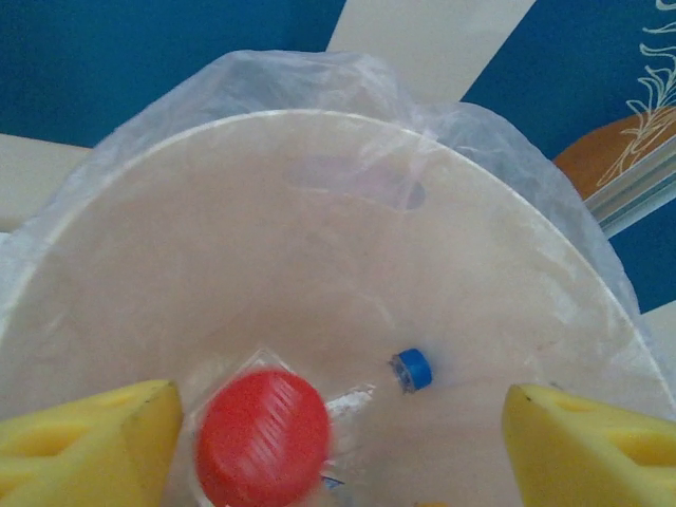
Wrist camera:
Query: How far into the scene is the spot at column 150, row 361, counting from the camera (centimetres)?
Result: 26.3 centimetres.
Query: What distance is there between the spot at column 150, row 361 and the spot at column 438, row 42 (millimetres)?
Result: 295 millimetres.
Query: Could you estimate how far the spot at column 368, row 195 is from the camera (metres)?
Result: 0.249 metres.
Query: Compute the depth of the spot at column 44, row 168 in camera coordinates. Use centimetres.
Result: 35.1 centimetres.
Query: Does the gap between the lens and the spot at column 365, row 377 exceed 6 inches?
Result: Yes.
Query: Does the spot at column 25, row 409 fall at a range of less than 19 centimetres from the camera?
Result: Yes.
